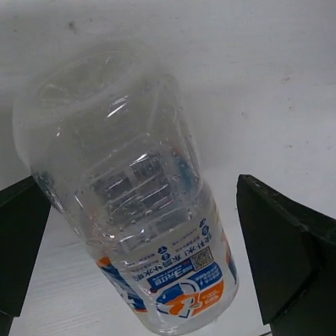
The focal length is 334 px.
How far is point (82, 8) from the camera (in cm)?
14.8
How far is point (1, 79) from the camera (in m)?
0.152
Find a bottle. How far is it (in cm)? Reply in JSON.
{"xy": [136, 226], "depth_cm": 14.2}
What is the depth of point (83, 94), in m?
0.159
